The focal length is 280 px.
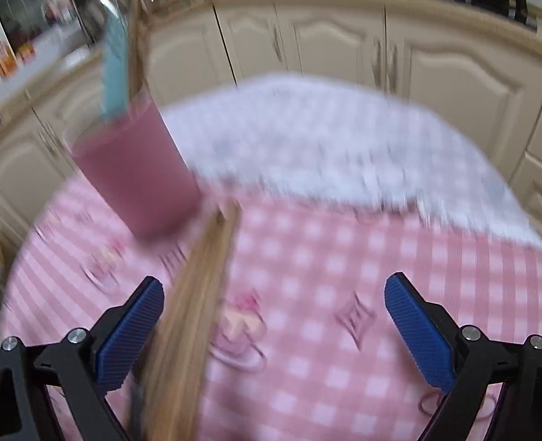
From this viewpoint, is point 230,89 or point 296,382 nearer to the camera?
point 296,382

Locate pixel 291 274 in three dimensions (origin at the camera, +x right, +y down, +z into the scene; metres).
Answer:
(0.014, 0.038, 0.193)

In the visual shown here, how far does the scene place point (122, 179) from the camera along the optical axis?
0.602ft

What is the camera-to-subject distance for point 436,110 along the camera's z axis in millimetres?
560

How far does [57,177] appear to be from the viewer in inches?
36.05

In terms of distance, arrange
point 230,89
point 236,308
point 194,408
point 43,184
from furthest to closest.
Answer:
point 43,184
point 230,89
point 236,308
point 194,408

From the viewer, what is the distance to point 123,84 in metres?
0.189

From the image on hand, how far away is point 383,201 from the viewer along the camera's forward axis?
0.669 ft

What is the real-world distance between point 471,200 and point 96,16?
1498 mm

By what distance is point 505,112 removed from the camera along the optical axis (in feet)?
1.319

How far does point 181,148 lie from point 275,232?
0.176m

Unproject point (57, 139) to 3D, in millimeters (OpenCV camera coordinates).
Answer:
(-865, -304, 835)

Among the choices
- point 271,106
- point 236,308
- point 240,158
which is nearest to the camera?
point 236,308

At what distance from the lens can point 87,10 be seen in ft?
2.598

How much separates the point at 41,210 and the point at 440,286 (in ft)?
4.538

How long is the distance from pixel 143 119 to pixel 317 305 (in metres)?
0.176

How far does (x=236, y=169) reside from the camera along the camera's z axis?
266mm

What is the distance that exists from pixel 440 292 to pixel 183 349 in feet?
0.585

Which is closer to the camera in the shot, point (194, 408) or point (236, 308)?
point (194, 408)

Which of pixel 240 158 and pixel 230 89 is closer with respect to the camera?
pixel 240 158

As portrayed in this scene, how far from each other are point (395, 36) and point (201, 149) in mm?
557

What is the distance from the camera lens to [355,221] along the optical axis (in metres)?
0.207

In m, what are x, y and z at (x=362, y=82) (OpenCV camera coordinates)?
(0.264, -0.392, 0.694)
